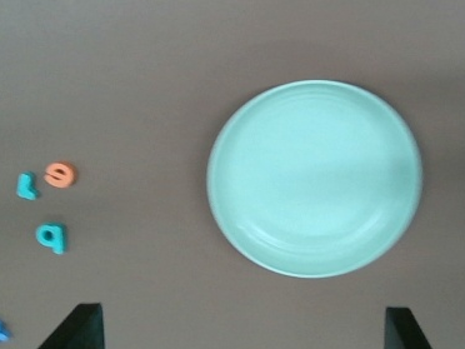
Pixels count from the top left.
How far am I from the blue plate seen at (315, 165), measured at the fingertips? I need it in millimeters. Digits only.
316

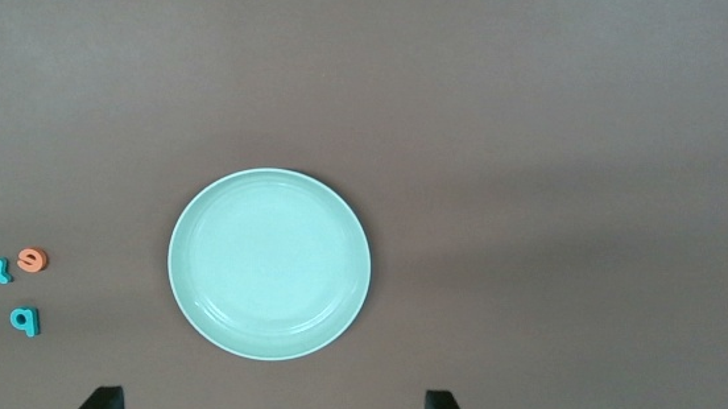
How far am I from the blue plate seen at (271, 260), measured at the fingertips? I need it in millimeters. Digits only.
360

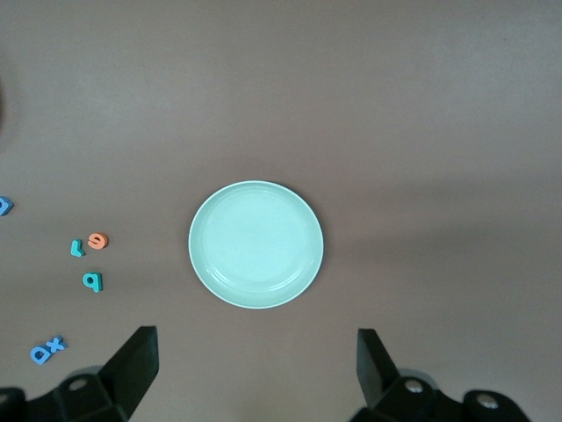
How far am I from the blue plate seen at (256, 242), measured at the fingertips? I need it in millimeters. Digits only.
360

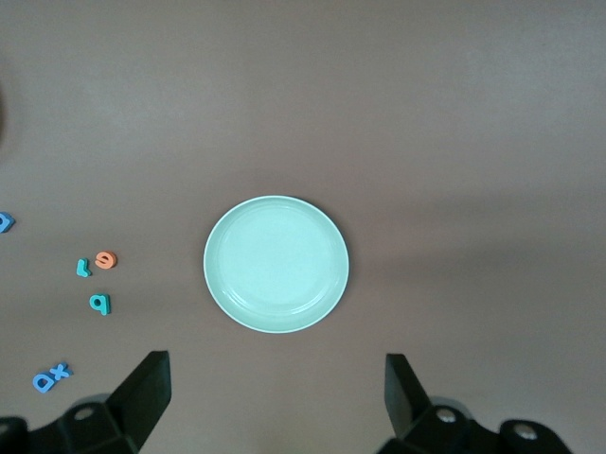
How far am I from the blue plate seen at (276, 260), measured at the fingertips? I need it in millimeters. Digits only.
360

